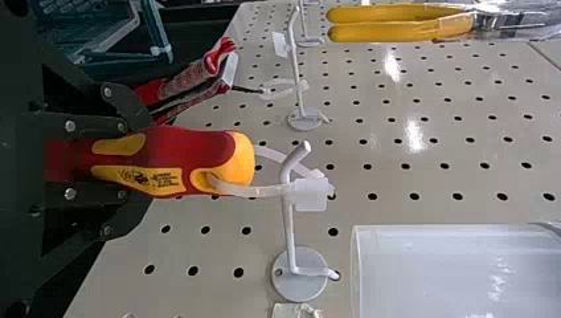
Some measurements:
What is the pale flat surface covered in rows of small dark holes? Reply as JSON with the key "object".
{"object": "pegboard"}
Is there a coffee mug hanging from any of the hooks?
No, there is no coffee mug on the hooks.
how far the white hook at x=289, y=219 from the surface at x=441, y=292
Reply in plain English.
The straight-line distance between the white hook at x=289, y=219 and the surface at x=441, y=292 is 0.069 m.
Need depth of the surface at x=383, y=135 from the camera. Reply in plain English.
The estimated depth of the surface at x=383, y=135 from the camera is 0.252 m.
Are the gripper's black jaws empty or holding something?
The gripper's jaws are holding something.
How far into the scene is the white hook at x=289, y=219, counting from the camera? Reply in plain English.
Seen from the camera, the white hook at x=289, y=219 lies at a depth of 0.128 m.
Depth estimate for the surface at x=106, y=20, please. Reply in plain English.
The surface at x=106, y=20 has a depth from the camera of 0.419 m.
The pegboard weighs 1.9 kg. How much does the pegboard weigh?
1.9 kg
